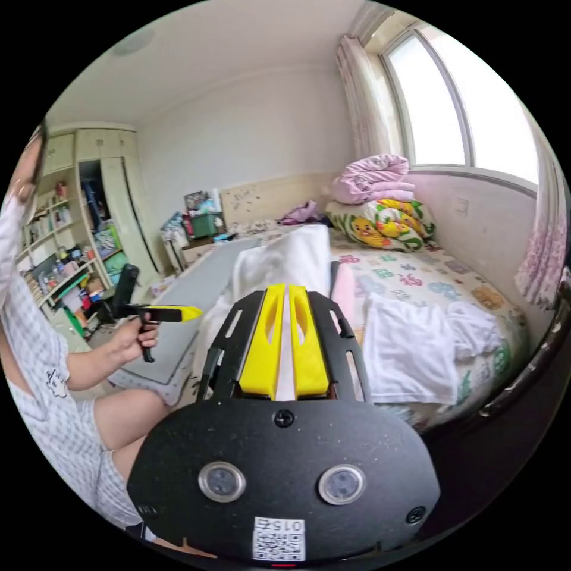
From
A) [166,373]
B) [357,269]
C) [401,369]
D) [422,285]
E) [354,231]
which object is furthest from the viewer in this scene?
[354,231]

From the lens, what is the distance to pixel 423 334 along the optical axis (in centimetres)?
35.8

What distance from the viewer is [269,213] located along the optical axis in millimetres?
2254

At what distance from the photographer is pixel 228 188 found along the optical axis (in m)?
2.13

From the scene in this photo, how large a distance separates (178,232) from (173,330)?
202.6 cm

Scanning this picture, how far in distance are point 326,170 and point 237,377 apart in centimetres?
264.6

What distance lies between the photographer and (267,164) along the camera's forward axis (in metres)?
1.97

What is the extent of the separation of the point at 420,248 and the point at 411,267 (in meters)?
0.38

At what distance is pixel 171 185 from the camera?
80.90 inches

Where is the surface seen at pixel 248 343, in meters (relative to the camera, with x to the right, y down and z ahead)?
(-0.017, 0.026, 0.075)

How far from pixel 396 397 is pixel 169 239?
8.937 ft

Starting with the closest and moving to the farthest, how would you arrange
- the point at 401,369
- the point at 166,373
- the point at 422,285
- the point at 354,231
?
1. the point at 401,369
2. the point at 166,373
3. the point at 422,285
4. the point at 354,231

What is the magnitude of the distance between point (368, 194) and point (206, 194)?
2.28 metres

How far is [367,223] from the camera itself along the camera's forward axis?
0.94 meters

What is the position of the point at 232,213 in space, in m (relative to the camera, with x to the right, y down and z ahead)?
(-0.754, -1.111, 2.266)

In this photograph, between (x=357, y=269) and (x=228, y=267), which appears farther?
(x=228, y=267)

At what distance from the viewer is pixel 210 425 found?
0.04 m

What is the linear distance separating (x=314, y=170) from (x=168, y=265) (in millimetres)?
2877

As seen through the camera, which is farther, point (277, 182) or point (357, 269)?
point (277, 182)

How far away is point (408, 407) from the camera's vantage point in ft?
0.83

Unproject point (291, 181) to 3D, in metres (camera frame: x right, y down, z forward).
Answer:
(0.112, -1.497, 2.075)

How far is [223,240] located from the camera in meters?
1.88
